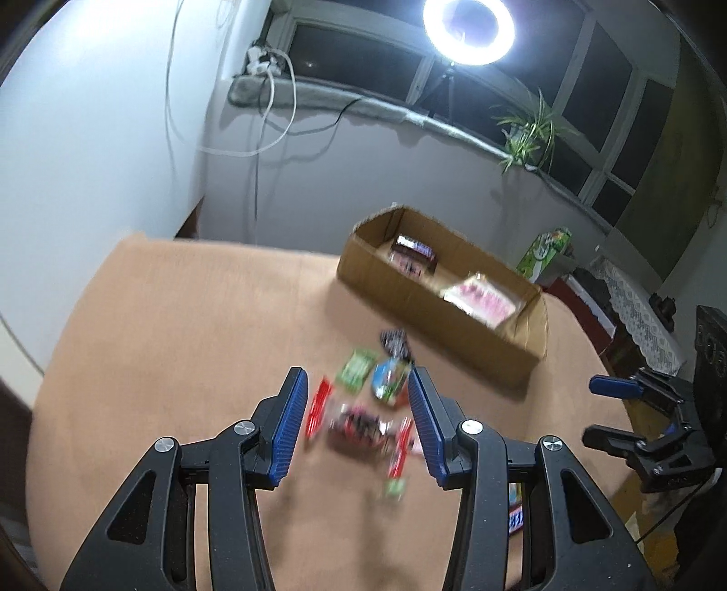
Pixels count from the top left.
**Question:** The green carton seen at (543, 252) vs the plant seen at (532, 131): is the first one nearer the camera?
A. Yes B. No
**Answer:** B

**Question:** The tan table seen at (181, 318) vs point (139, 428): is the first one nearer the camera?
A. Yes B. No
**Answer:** B

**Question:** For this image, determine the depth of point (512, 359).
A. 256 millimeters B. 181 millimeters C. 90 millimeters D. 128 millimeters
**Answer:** A

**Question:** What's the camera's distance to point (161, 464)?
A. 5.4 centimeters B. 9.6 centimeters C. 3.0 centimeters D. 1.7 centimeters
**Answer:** A

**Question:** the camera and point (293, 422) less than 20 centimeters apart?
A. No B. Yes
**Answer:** B

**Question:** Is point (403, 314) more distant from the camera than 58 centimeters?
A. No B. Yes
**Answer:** A

